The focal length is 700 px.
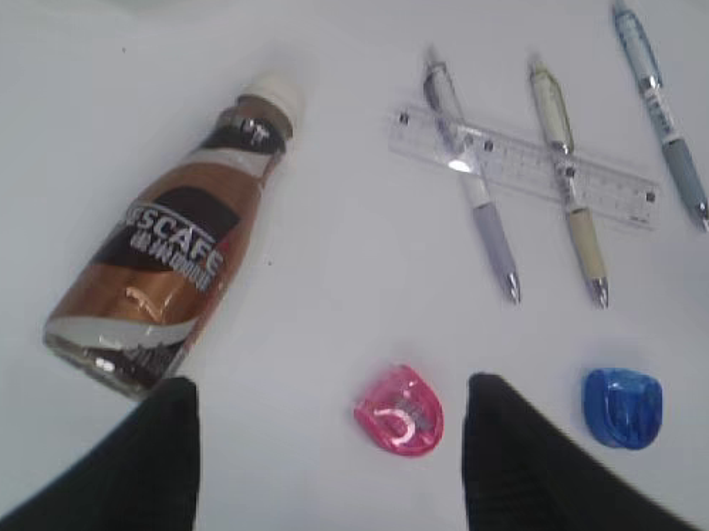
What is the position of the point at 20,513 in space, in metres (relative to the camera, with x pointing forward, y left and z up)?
(0.078, 0.037, -0.027)

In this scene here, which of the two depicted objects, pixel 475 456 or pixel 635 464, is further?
pixel 635 464

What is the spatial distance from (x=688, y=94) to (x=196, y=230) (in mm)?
319

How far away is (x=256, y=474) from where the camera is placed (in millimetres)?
338

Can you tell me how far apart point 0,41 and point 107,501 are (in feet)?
1.090

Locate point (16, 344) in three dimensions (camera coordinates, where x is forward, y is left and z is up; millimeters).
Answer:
(321, 157, -37)

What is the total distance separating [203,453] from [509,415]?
0.259m

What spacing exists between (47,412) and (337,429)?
13.7 cm

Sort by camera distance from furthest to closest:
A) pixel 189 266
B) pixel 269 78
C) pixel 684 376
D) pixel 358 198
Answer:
pixel 684 376
pixel 358 198
pixel 269 78
pixel 189 266

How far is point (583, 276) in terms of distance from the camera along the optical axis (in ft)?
1.309

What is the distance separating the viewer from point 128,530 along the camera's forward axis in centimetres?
8.2

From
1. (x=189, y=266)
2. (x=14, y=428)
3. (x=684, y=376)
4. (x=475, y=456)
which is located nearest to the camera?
(x=475, y=456)

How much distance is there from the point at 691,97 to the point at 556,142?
0.103 meters

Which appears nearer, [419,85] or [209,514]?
[209,514]

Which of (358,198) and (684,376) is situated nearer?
(358,198)

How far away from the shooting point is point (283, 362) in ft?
1.150

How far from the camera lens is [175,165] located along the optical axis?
319 millimetres

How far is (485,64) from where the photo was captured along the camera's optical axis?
40.8 cm

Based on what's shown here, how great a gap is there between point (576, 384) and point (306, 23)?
0.246m

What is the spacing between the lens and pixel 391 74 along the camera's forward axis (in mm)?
392

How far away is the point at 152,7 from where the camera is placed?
0.364m

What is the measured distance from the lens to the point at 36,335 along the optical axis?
0.324 meters

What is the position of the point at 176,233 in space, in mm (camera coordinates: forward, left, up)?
(291, 75, 13)
